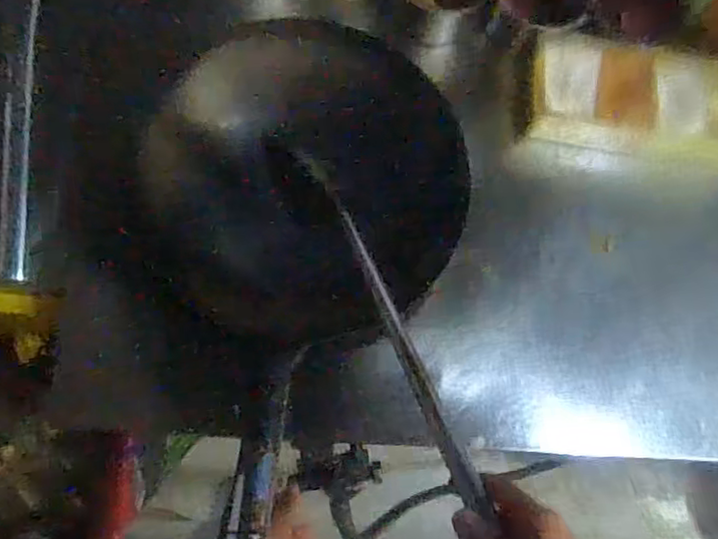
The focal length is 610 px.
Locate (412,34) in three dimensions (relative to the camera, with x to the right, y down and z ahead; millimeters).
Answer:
(67, -290, 744)

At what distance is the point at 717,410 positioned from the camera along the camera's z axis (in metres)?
0.688

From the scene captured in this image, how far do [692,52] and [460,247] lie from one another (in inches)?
13.96

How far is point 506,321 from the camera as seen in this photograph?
2.247 feet

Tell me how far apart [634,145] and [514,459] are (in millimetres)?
396

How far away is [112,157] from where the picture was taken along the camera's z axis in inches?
28.40

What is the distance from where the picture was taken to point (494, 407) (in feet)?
2.172

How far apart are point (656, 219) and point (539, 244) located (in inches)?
6.00

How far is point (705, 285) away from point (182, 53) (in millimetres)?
689

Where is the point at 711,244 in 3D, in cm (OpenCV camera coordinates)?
(42.9, -3.0, 72.2)

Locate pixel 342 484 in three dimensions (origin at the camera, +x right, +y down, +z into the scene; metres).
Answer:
(-0.017, 0.249, 0.716)

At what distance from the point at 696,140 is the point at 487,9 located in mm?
300

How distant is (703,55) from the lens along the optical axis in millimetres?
688

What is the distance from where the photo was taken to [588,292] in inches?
27.43

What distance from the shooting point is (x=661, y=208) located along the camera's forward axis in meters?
0.719

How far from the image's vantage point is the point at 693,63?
690 millimetres

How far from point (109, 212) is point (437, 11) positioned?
0.464 meters

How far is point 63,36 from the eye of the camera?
66.8cm
